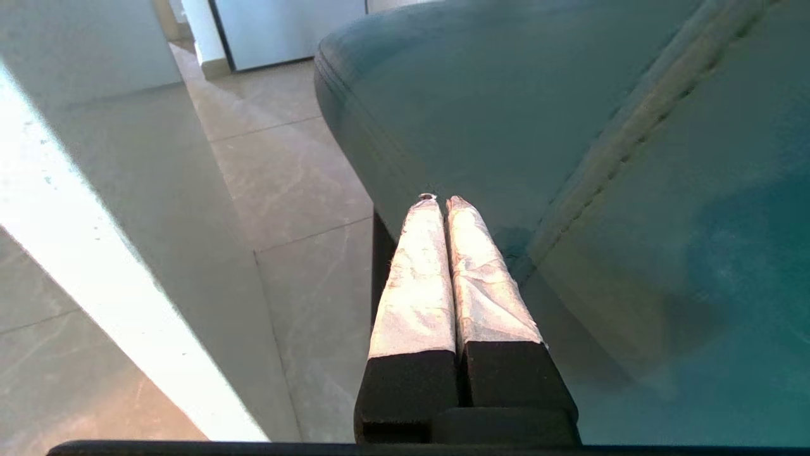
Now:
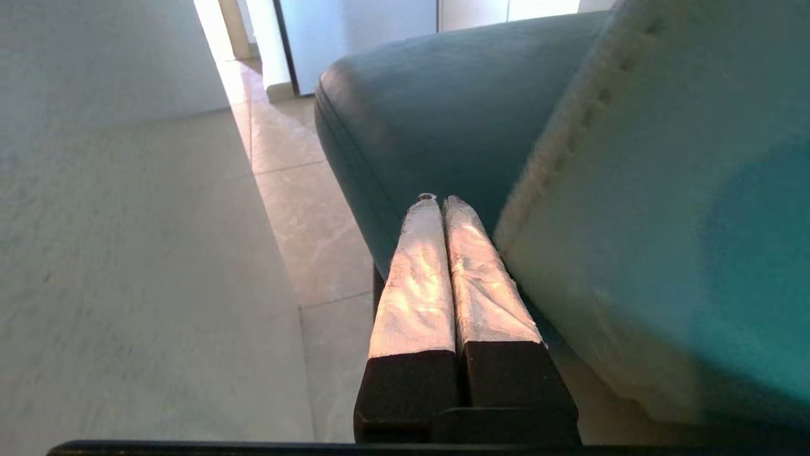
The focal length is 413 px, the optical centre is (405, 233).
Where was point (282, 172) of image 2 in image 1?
[225, 141]
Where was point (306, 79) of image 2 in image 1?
[241, 56]
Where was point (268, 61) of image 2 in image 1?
[201, 40]
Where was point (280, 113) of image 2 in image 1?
[217, 88]
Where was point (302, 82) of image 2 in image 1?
[237, 58]
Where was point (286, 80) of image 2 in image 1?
[221, 57]
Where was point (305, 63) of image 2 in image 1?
[238, 37]
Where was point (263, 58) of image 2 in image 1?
[196, 37]
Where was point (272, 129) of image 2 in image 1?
[210, 103]
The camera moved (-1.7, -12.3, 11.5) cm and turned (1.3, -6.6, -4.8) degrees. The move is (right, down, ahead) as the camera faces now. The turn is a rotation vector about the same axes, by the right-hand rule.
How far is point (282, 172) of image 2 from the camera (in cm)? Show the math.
Match in image 1: (225, 141)
Lens distortion: small
Corrected for the turn = (225, 141) rotated by (-1.3, 6.6, 4.8) degrees = (287, 142)
Disparity in y = 142 - 172 = -30 px
Pixels from centre = 142 - 233 = -91 px
Depth = (focal length · move down - pixels from centre · move ahead) / disparity = (413 · (-12.3) - (-91) · 11.5) / (-30) = (-5079.9 - (-1046.5)) / (-30) = -4033.4 / (-30) = 134.4 cm
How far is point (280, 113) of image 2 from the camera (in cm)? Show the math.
Match in image 1: (217, 88)
Lens distortion: small
Corrected for the turn = (217, 88) rotated by (-1.3, 6.6, 4.8) degrees = (284, 92)
Disparity in y = 92 - 113 = -21 px
Pixels from centre = 92 - 233 = -141 px
Depth = (focal length · move down - pixels from centre · move ahead) / disparity = (413 · (-12.3) - (-141) · 11.5) / (-21) = (-5079.9 - (-1621.5)) / (-21) = -3458.4 / (-21) = 164.7 cm
